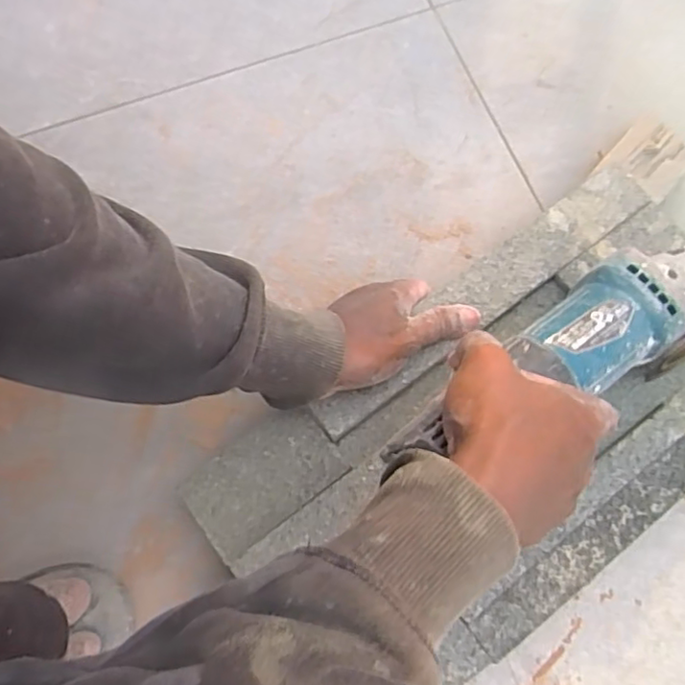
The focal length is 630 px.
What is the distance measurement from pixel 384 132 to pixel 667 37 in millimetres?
275

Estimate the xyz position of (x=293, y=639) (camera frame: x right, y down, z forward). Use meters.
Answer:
(-0.016, 0.094, 0.202)

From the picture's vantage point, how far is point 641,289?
1.224 ft

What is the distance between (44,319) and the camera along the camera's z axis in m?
0.27

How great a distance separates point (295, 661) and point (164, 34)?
0.54 m

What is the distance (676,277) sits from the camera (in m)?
0.38

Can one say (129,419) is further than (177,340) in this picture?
Yes

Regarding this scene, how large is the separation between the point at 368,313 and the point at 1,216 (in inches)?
8.46

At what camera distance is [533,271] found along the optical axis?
44.9 centimetres

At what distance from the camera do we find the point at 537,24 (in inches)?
22.83

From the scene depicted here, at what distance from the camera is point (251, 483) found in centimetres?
41.4

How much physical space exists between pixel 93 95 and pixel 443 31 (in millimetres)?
317

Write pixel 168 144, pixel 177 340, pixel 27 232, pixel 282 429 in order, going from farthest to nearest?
pixel 168 144 > pixel 282 429 > pixel 177 340 > pixel 27 232

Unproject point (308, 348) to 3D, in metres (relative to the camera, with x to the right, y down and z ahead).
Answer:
(-0.020, 0.004, 0.372)

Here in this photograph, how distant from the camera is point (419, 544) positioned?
23.9cm

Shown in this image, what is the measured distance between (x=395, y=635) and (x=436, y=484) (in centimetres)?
6.0

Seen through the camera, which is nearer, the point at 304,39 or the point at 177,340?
the point at 177,340

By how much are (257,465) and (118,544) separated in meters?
0.12

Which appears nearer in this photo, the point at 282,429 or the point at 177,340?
the point at 177,340

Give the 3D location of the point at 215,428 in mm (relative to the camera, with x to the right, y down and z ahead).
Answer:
(-94, 64, 472)

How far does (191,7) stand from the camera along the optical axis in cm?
57.6

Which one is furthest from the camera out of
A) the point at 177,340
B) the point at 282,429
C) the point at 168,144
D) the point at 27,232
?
the point at 168,144

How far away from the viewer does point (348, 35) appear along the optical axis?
574 mm
